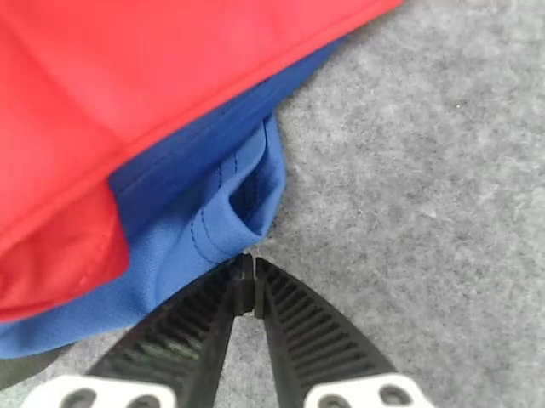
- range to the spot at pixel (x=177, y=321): 9 centimetres
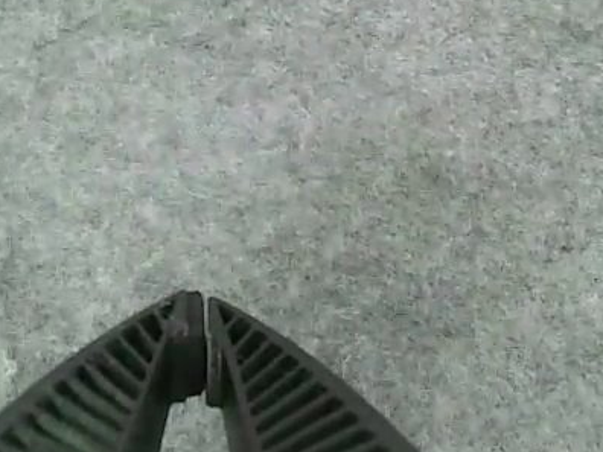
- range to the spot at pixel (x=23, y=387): 19 centimetres
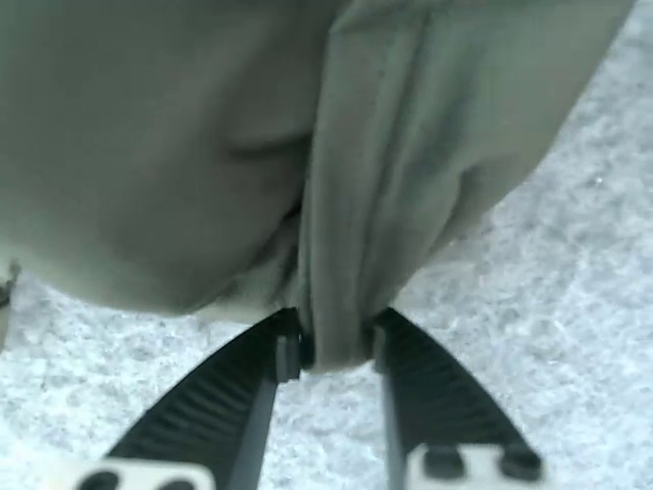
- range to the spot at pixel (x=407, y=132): 10 centimetres
